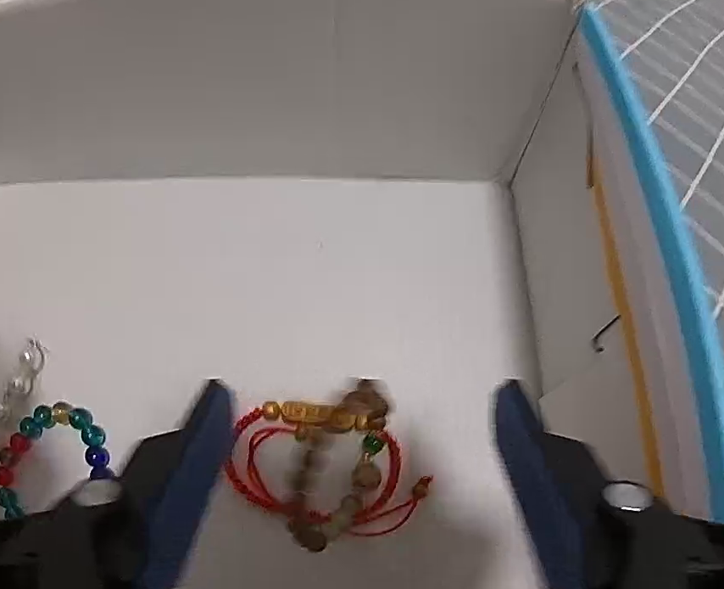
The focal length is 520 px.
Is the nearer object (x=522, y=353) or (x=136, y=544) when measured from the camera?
(x=136, y=544)

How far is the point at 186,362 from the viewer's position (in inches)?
8.51

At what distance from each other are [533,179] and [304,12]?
12.4cm

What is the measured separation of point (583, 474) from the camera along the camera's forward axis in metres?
0.081

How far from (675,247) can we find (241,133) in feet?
0.613

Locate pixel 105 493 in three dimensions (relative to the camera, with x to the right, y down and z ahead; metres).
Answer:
(-0.041, 0.032, 0.073)

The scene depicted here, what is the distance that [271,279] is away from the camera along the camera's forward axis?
23.4cm

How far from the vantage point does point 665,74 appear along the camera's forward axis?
338 mm

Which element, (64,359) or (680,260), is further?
(64,359)

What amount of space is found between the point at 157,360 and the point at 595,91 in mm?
205

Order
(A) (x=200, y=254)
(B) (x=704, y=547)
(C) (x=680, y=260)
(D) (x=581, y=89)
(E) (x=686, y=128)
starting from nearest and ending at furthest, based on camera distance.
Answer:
(B) (x=704, y=547)
(C) (x=680, y=260)
(D) (x=581, y=89)
(A) (x=200, y=254)
(E) (x=686, y=128)

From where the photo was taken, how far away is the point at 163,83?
7.75 inches

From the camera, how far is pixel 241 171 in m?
0.253

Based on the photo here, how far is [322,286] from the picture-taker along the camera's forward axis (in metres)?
0.233

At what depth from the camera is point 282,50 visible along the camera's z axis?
0.185 m

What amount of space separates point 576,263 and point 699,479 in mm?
96

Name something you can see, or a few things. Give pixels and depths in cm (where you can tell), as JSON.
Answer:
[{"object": "brown wooden-bead strand", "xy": [335, 503]}, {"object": "white cardboard box", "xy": [229, 270], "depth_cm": 23.5}]

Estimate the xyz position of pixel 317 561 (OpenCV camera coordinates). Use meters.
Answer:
(-0.018, 0.105, 0.186)
